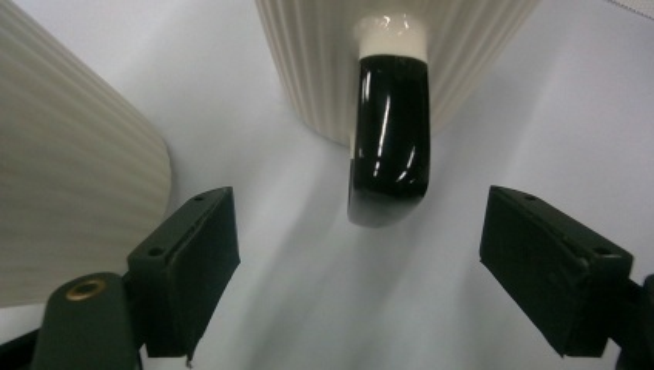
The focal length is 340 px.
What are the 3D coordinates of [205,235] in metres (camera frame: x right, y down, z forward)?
(-0.028, 0.011, 0.077)

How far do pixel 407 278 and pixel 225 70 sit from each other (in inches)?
4.93

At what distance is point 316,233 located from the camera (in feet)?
0.453

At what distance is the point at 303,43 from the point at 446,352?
0.387 ft

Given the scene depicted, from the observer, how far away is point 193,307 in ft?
0.232

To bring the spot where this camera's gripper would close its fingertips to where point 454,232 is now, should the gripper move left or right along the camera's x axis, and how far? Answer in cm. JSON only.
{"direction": "right", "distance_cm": 4.3}

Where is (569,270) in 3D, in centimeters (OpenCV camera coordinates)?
(4.8, 1.7, 6.6)

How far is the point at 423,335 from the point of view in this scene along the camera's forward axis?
0.127 meters

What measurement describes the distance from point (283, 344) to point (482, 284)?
81mm

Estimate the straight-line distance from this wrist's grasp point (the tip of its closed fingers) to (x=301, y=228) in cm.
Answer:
3.4

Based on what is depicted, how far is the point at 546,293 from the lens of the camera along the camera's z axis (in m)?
0.072

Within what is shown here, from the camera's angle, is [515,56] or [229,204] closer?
[229,204]

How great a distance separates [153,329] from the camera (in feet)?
0.212

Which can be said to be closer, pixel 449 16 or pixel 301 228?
pixel 449 16

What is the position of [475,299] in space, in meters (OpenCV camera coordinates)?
(0.058, 0.045, 0.130)

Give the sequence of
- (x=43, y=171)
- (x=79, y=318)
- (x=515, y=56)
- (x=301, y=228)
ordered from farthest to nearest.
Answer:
(x=515, y=56), (x=301, y=228), (x=43, y=171), (x=79, y=318)

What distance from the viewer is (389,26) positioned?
0.066 meters

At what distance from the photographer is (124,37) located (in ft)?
0.546

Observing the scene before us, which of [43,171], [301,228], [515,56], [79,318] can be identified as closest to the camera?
[79,318]

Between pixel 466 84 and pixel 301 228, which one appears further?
pixel 301 228

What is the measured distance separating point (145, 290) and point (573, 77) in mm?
189

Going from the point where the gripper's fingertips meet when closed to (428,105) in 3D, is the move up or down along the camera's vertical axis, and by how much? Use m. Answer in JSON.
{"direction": "up", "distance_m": 0.023}

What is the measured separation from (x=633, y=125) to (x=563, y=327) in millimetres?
132

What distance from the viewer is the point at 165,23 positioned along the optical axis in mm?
168

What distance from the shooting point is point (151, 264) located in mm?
62

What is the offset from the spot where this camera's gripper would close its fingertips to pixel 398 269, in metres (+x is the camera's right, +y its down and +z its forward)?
(0.019, 0.026, 0.020)

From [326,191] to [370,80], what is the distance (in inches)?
3.10
